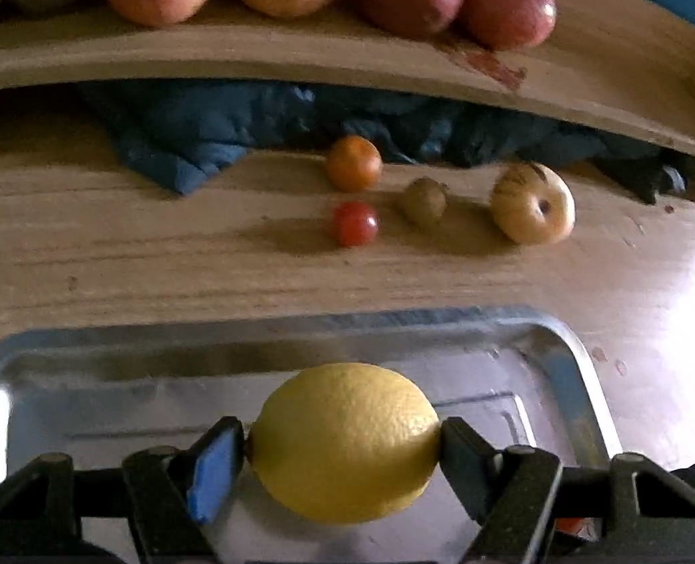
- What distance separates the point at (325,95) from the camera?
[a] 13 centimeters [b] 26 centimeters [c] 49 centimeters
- [b]
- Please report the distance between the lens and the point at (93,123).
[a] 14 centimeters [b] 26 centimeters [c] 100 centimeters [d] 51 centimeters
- [b]
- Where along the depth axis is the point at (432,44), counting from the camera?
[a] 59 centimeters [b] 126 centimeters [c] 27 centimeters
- [c]
